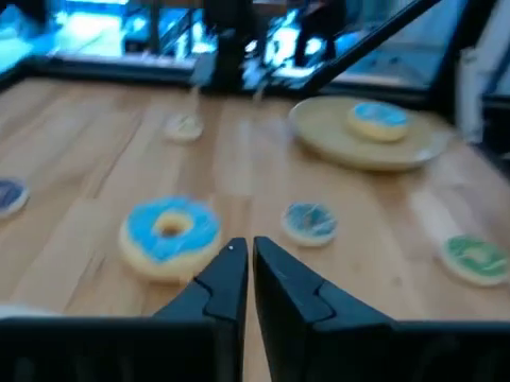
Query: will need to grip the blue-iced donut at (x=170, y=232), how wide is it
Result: ~7.8 cm.
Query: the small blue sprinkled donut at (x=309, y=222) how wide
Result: ~4.9 cm.
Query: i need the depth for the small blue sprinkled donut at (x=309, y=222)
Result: ~31.3 cm.
